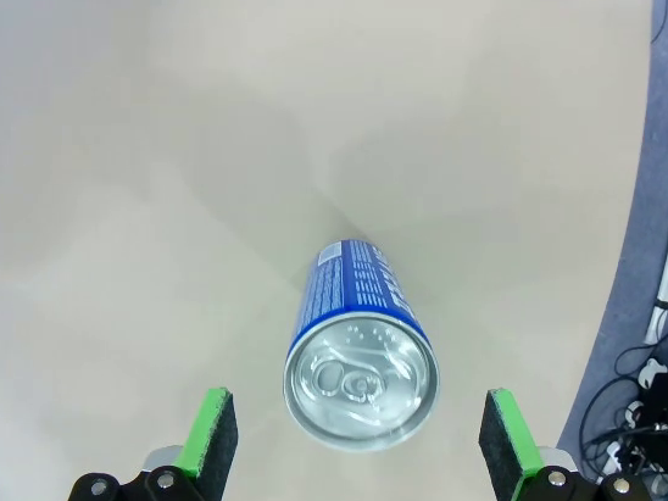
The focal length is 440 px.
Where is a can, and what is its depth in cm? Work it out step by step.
Location: (360, 373)
Edge pixels: (295, 330), (437, 367)
Span in the image = √((437 - 295)² + (367 - 330)²) = 147 px
True span ≈ 4.8 cm
Distance from the camera = focal length · true span / span in the image = 440 · 4.8 / 147 = 14.4 cm
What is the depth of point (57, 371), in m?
0.274
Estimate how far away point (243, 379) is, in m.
0.284
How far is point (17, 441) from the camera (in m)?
0.291
